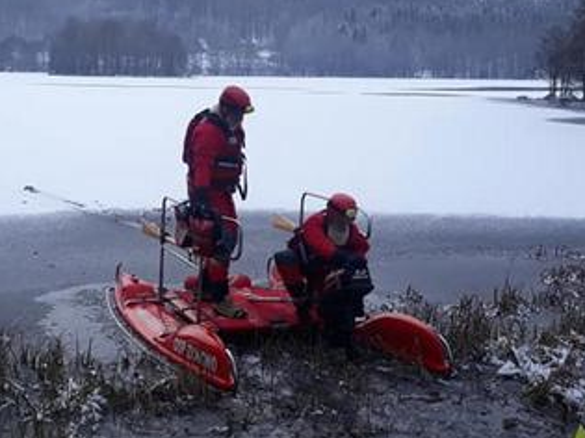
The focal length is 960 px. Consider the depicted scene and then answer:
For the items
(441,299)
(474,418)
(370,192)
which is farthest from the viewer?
(370,192)

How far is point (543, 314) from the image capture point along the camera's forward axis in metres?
9.79

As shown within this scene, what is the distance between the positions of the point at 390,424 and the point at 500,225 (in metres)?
9.08

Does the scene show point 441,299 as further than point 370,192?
No

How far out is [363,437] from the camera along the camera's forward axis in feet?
20.2

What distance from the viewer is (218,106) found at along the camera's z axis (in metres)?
8.38

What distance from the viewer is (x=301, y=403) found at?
6660 millimetres

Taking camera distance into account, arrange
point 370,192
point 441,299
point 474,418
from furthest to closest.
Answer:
point 370,192 → point 441,299 → point 474,418

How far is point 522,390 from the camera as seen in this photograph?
23.7 feet

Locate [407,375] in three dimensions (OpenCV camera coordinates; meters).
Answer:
(0.87, 1.20, 7.37)

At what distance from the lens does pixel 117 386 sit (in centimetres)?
677

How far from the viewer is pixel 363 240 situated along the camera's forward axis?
745 centimetres

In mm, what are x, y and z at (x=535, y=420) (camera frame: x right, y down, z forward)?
(1672, 1397, 6727)

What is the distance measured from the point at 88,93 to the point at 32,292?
4016cm

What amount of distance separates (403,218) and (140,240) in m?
4.46

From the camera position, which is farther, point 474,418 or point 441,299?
point 441,299

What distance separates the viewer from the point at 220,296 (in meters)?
8.12

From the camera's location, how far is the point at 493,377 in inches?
298

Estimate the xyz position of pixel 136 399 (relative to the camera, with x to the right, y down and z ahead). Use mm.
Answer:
(-1074, 1248, 6475)

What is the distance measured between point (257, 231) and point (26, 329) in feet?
18.8

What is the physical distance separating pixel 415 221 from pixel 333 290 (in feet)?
25.9

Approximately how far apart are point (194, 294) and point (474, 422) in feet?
9.25

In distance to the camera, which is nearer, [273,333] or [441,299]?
[273,333]
